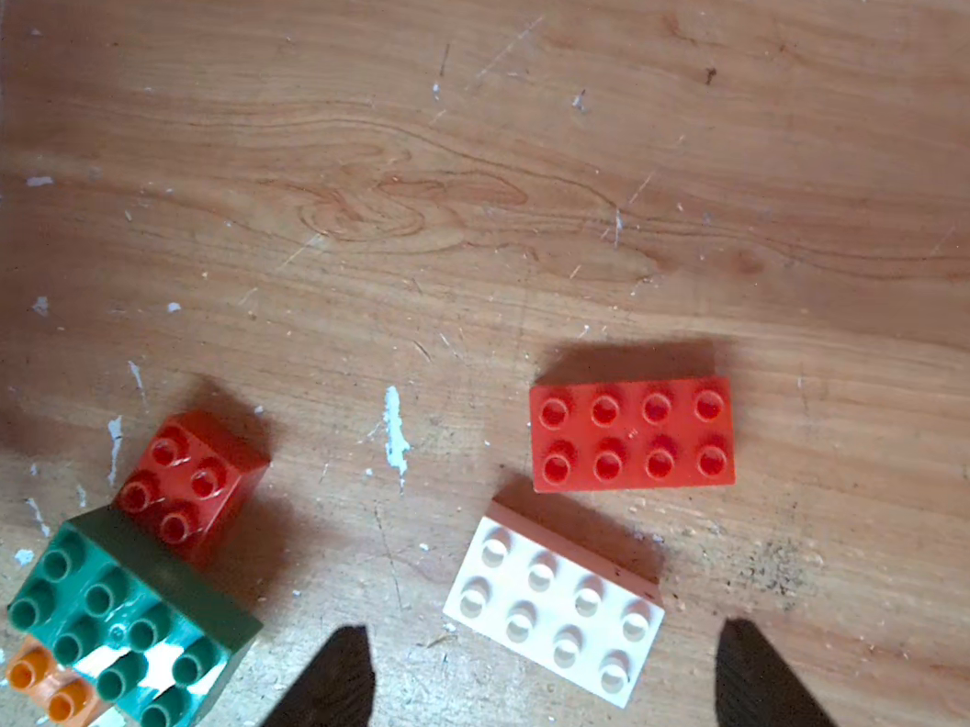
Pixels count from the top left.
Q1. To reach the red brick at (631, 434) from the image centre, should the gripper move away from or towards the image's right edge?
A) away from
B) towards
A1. B

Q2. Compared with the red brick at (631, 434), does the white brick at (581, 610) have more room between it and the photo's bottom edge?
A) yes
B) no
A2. B

